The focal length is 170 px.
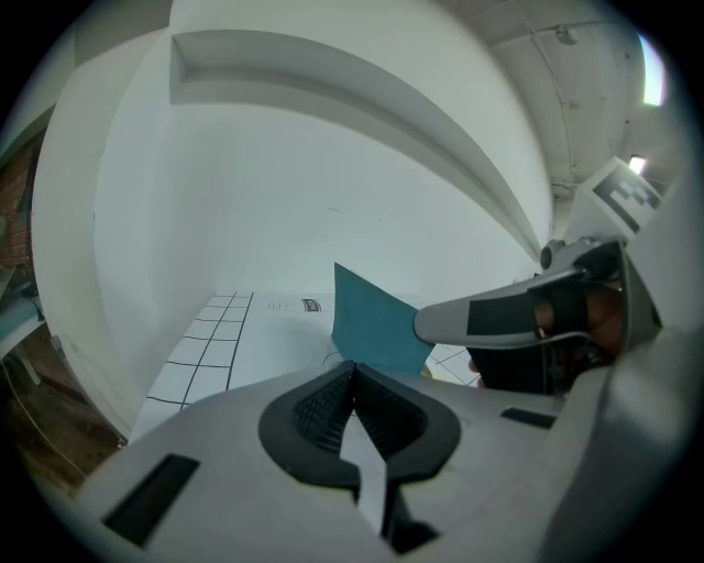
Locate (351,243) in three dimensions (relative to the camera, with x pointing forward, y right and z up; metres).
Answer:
(0.564, -0.003, 0.129)

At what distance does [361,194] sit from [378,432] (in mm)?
593

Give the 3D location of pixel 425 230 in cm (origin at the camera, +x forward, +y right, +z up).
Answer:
(69.4, 32.6, 22.8)

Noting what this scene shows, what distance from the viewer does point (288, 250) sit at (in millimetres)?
481

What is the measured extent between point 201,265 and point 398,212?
69.1cm

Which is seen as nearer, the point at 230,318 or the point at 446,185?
the point at 230,318

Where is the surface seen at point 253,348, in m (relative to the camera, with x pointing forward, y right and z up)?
(0.248, -0.168, -0.114)

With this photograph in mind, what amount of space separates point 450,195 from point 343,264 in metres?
0.66

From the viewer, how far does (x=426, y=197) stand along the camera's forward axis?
65.0 centimetres

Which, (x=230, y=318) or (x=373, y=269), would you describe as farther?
(x=373, y=269)

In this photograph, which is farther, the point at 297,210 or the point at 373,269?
the point at 373,269

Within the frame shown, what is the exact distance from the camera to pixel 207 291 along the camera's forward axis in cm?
40.3

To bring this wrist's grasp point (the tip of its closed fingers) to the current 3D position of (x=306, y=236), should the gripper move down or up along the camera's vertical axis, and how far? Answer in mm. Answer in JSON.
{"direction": "up", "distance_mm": 189}

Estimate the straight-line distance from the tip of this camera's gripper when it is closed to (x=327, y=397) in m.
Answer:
0.04

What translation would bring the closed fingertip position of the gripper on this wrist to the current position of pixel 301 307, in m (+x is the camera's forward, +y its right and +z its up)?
(0.328, -0.145, -0.019)

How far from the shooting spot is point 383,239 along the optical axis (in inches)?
24.14

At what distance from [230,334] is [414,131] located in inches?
36.16

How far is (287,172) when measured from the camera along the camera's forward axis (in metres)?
0.41

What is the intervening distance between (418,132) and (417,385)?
872mm

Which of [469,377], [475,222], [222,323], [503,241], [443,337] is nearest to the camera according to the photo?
[443,337]

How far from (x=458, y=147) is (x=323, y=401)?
38.86 inches

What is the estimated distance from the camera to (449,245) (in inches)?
31.43

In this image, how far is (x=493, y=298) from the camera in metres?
0.07

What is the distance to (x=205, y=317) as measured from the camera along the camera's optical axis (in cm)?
28.8

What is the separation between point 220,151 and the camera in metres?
0.31

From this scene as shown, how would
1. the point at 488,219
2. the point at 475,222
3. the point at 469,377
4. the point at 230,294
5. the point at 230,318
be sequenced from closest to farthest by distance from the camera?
1. the point at 469,377
2. the point at 230,318
3. the point at 230,294
4. the point at 475,222
5. the point at 488,219

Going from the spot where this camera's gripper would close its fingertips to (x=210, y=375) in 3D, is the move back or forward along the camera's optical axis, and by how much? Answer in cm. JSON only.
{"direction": "forward", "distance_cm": 5.8}
